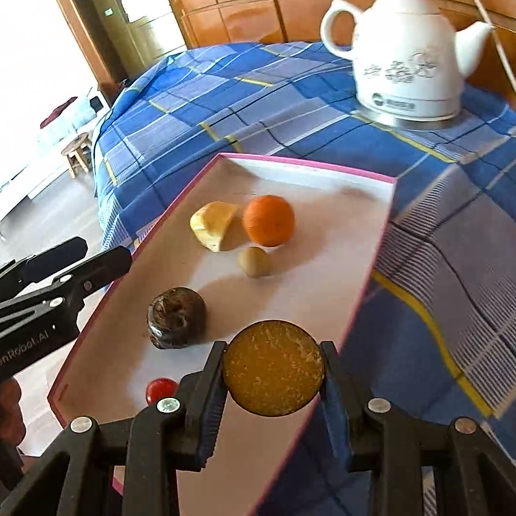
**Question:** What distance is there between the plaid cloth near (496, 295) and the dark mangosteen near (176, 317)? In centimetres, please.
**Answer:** ~23.9 cm

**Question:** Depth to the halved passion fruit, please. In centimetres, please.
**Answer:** ~9.9 cm

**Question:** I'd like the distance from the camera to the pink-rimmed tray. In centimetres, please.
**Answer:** ~25.8 cm

